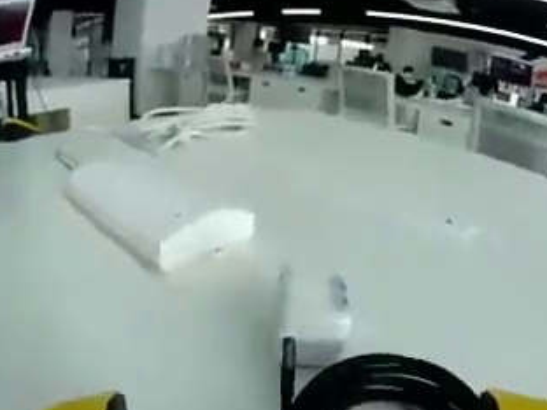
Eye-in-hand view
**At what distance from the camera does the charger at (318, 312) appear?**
about 16.4 centimetres

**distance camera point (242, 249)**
about 28.9 centimetres

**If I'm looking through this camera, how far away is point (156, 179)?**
about 34.1 centimetres

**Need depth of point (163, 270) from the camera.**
about 25.4 centimetres

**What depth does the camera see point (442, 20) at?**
about 433.4 centimetres

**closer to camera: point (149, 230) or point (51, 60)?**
point (149, 230)

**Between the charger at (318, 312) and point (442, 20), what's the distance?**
about 545.8 centimetres

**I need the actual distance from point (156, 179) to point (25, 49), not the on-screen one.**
about 61.5 centimetres

